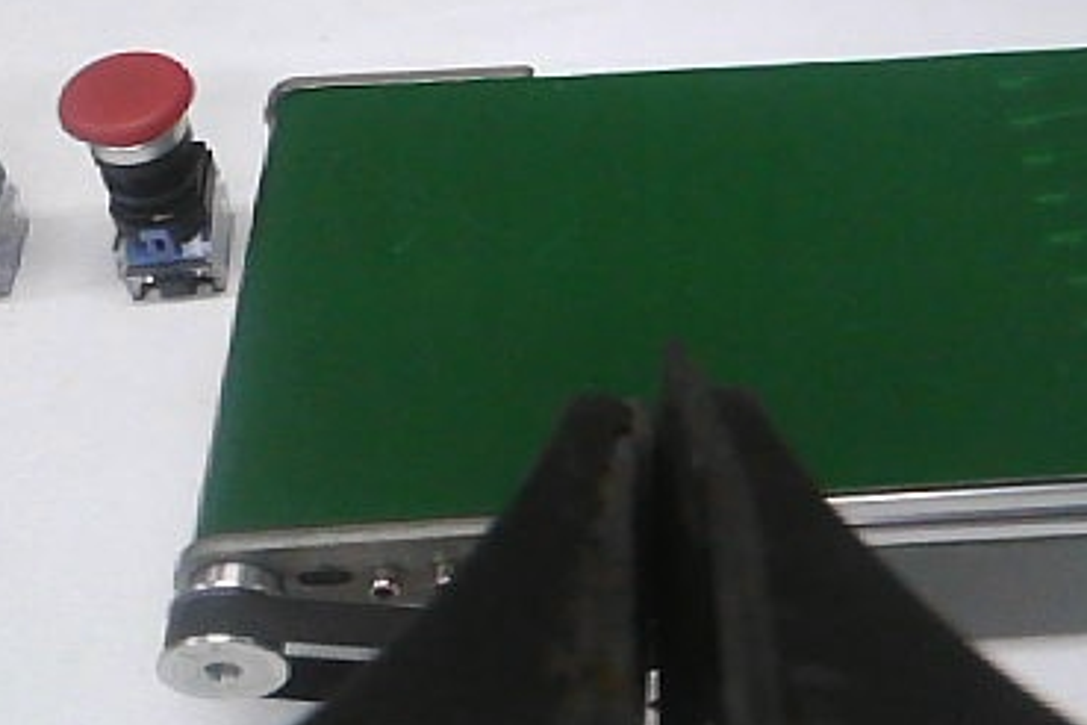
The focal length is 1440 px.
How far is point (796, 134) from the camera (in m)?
0.42
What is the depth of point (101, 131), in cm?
41.5
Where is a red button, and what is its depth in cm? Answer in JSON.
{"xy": [125, 98], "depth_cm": 42.3}
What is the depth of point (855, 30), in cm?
55.4
